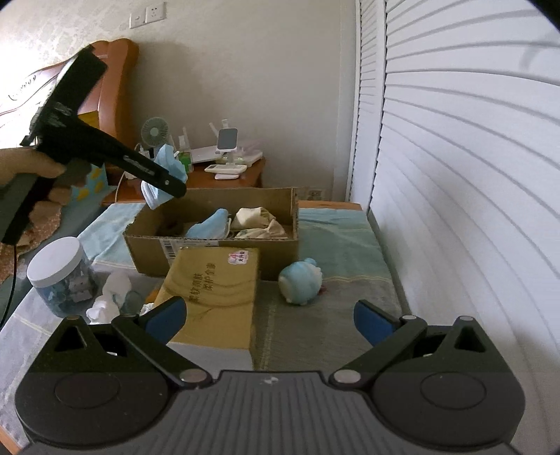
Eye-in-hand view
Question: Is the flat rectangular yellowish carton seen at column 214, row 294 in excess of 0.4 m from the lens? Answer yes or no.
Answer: No.

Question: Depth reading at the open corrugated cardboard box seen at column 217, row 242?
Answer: The estimated depth of the open corrugated cardboard box seen at column 217, row 242 from the camera is 0.293 m.

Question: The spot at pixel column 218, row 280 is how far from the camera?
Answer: From where the picture was taken, the spot at pixel column 218, row 280 is about 0.244 m away.

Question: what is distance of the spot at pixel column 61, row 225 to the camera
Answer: The spot at pixel column 61, row 225 sits 0.636 m from the camera.

